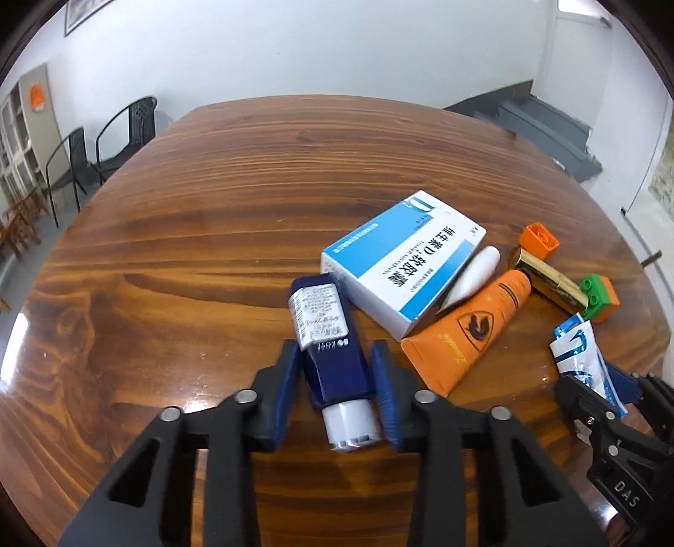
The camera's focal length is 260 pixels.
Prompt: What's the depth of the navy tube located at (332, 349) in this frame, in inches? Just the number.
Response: 4.3

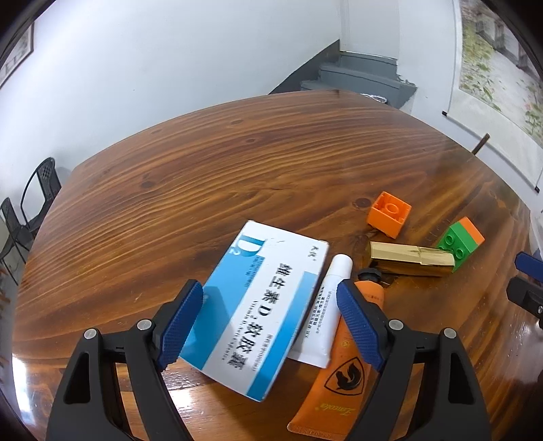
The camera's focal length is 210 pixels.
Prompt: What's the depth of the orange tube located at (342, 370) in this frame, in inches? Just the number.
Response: 3.4

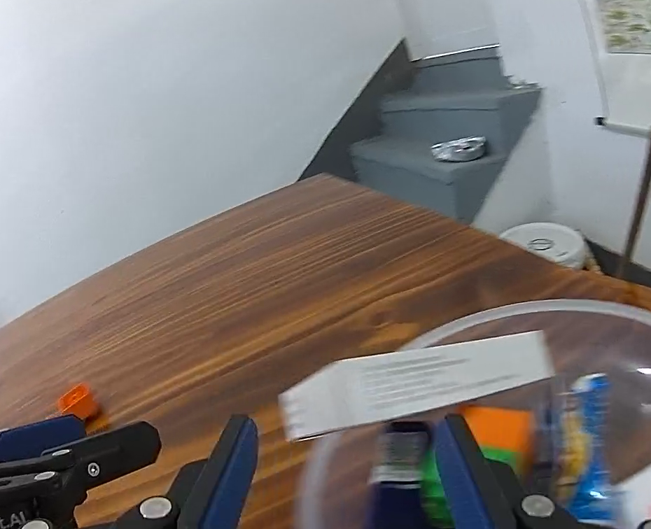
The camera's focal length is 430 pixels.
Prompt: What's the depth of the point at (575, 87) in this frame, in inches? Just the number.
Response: 42.4

